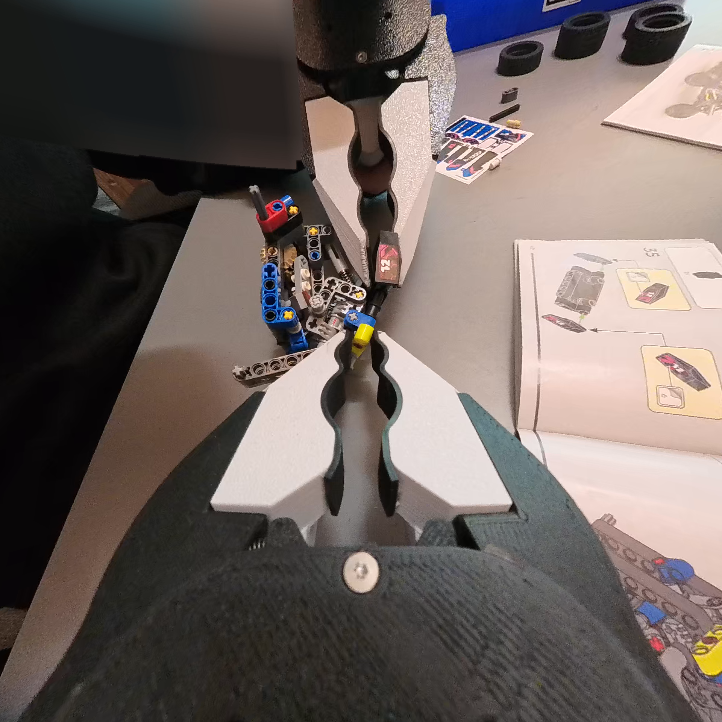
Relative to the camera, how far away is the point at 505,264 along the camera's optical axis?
0.206 metres

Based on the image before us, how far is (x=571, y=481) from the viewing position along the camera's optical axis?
124mm

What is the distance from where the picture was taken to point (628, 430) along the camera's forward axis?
5.39 inches

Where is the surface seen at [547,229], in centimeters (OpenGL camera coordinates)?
(13.1, 9.2, -21.2)

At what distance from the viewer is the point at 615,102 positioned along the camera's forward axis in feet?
0.872

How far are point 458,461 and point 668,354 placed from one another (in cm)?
14.0

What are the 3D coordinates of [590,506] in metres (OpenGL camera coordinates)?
(0.089, -0.057, -0.118)

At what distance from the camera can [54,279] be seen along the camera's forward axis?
0.696 feet

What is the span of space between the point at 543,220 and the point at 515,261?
45 millimetres

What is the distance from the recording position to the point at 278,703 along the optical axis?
38 mm

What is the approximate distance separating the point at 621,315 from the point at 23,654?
0.344m

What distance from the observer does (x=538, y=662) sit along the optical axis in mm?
41

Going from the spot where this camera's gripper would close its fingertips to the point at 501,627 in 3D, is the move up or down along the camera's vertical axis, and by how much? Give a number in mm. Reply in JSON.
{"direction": "down", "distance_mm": 53}

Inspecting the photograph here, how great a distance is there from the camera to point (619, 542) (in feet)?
0.366

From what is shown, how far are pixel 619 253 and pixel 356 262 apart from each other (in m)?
0.164

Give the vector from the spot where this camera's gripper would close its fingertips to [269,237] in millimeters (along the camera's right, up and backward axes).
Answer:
(-49, 53, -11)

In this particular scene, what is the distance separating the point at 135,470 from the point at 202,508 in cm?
16.6

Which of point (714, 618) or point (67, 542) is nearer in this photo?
point (714, 618)

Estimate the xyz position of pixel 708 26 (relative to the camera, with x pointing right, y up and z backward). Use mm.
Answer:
(335, 323, -292)

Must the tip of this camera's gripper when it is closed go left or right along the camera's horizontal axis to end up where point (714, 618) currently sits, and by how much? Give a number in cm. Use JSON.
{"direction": "right", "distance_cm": 11.5}

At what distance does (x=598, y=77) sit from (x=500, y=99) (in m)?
0.088

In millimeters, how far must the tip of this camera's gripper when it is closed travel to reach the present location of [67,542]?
205

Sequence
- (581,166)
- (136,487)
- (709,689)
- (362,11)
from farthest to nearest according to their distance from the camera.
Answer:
1. (581,166)
2. (136,487)
3. (362,11)
4. (709,689)

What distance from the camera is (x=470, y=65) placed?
357 mm

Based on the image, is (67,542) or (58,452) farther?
(58,452)

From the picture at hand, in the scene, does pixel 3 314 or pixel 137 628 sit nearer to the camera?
pixel 137 628

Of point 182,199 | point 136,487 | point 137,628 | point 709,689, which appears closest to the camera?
point 137,628
